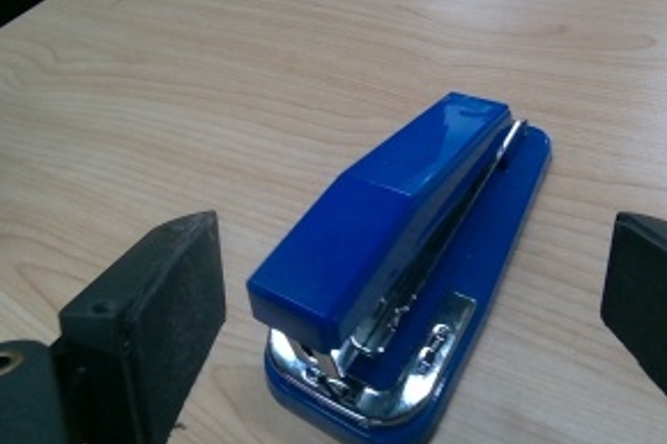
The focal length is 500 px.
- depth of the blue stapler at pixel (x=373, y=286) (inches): 5
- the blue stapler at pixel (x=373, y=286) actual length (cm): 11
